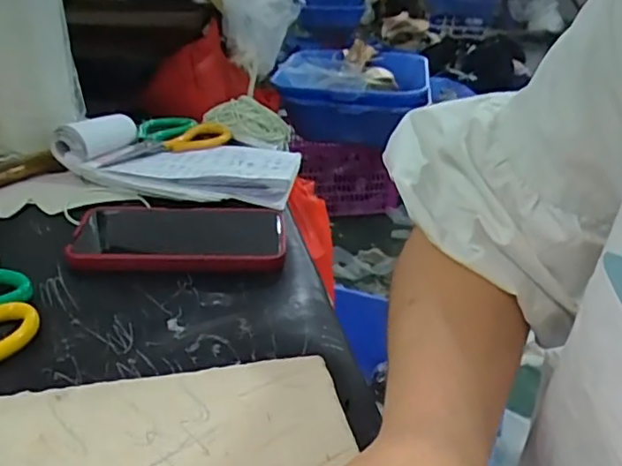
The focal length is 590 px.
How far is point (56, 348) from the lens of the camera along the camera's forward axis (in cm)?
37.3

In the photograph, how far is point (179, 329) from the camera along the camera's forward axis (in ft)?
1.278

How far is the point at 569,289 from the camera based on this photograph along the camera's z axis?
29.4cm

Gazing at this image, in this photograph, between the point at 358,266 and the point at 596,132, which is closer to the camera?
the point at 596,132

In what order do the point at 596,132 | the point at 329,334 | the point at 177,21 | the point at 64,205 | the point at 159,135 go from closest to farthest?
1. the point at 596,132
2. the point at 329,334
3. the point at 64,205
4. the point at 159,135
5. the point at 177,21

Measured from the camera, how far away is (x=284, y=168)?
0.614m

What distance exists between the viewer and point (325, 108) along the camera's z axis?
6.545 feet

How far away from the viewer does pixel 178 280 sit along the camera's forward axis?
0.445m

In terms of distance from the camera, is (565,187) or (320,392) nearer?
(565,187)

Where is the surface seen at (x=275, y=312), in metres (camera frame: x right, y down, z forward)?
(-0.025, 0.055, 0.407)

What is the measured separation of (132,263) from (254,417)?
0.640 feet

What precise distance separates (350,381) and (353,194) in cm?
199.5

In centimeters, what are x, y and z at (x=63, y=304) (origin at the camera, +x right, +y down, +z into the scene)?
(-17.2, 5.0, 41.1)

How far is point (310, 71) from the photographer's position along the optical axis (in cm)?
208.9

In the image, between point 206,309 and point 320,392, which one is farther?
point 206,309

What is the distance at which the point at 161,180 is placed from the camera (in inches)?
22.13

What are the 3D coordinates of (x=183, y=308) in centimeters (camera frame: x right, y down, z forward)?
(-8.9, 5.3, 41.3)

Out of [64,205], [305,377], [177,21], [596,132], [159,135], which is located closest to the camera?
[596,132]

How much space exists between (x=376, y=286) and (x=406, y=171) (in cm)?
157.3

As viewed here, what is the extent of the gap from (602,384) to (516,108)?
143 millimetres

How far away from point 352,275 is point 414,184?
162.7 centimetres

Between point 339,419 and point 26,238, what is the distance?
332 millimetres

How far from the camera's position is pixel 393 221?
244.3cm
